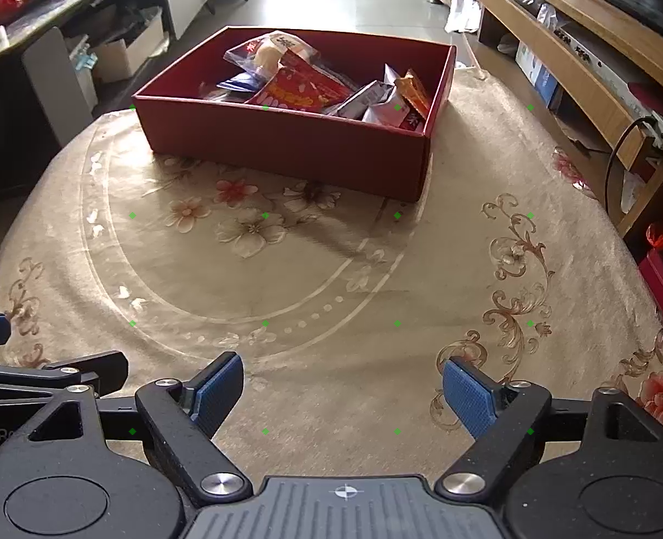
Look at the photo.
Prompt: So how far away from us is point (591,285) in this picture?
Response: Point (591,285) is at a depth of 0.278 m.

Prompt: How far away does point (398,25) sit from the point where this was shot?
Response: The estimated depth of point (398,25) from the camera is 1.262 m.

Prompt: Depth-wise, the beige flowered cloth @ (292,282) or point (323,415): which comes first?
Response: Comparing how far the beige flowered cloth @ (292,282) and point (323,415) are from the camera, the nearer is point (323,415).

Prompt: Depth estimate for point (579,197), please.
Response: As far as I can tell, point (579,197) is 0.332 m from the camera.

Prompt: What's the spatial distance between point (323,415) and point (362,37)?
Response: The distance from point (323,415) to point (362,37) is 0.379 m.

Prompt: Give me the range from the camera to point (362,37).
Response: The photo places point (362,37) at a depth of 0.395 m.

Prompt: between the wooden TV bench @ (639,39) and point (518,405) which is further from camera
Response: Of the pair the wooden TV bench @ (639,39) and point (518,405), the one farther out is the wooden TV bench @ (639,39).

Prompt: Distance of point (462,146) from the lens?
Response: The photo places point (462,146) at a depth of 0.372 m.

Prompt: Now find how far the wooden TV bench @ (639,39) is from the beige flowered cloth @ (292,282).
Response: The vector from the beige flowered cloth @ (292,282) to the wooden TV bench @ (639,39) has a length of 0.546 m.

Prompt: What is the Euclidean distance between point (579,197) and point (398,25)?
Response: A string stretched from point (579,197) to point (398,25) would measure 1.229 m.

